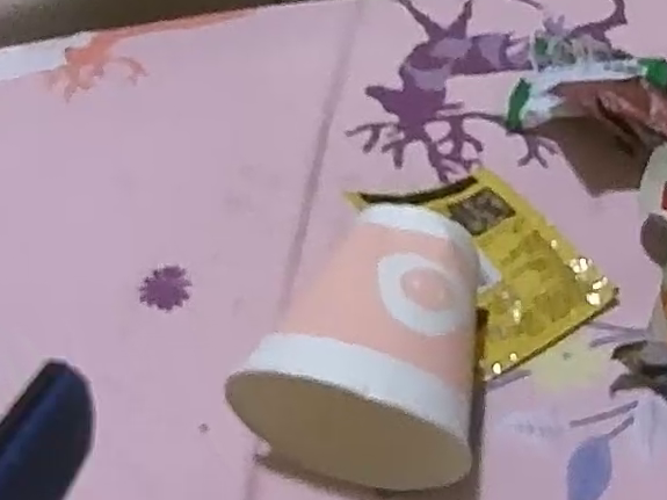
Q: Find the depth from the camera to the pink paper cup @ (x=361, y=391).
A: 194 mm
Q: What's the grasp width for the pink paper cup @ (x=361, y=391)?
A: 66 mm
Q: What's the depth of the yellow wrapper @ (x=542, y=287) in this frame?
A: 280 mm
